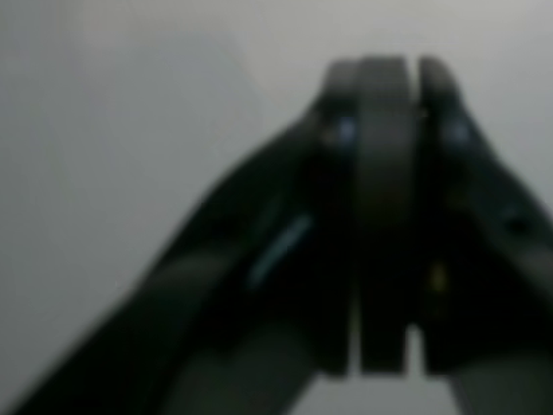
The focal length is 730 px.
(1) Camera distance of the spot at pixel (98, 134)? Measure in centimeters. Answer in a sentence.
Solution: The spot at pixel (98, 134) lies at roughly 24 cm from the camera.
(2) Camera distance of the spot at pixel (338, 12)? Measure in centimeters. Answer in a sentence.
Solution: The spot at pixel (338, 12) lies at roughly 21 cm from the camera.
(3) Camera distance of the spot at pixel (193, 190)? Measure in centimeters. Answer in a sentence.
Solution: The spot at pixel (193, 190) lies at roughly 22 cm from the camera.
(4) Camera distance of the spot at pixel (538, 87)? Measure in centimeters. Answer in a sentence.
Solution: The spot at pixel (538, 87) lies at roughly 18 cm from the camera.
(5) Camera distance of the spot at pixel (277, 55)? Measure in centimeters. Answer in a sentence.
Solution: The spot at pixel (277, 55) lies at roughly 22 cm from the camera.
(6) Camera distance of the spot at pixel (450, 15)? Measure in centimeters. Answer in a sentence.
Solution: The spot at pixel (450, 15) lies at roughly 20 cm from the camera.
